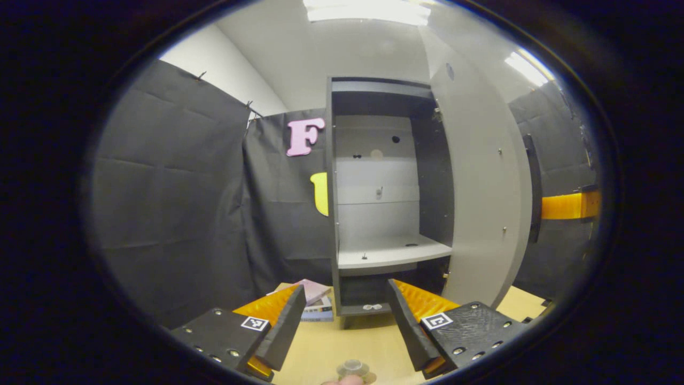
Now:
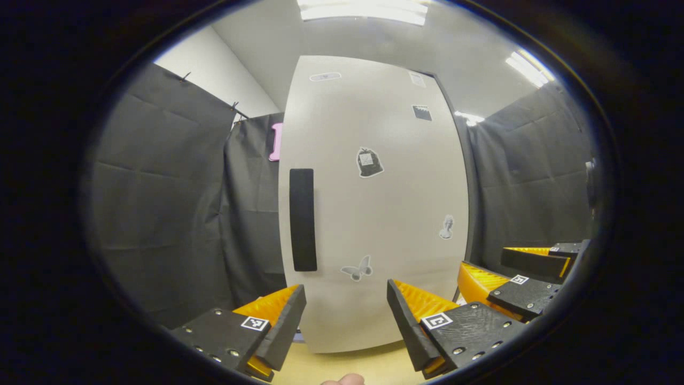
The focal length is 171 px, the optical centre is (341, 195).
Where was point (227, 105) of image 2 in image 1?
[242, 104]
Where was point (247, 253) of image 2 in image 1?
[269, 242]
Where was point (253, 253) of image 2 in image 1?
[274, 242]
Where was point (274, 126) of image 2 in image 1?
[290, 124]
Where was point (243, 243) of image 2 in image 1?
[265, 232]
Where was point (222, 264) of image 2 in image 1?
[244, 254]
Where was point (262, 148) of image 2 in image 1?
[279, 144]
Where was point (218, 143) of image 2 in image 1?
[237, 140]
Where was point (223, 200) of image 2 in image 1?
[244, 193]
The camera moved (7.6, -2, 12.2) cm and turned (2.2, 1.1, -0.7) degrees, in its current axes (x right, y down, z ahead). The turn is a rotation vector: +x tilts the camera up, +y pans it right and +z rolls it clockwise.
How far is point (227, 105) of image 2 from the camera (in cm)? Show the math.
Match in image 1: (242, 104)
Lens distortion: too large to triangulate
Depth ≈ 103.8 cm
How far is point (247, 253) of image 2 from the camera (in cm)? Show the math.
Match in image 1: (269, 242)
Lens distortion: too large to triangulate
Depth ≈ 88.8 cm
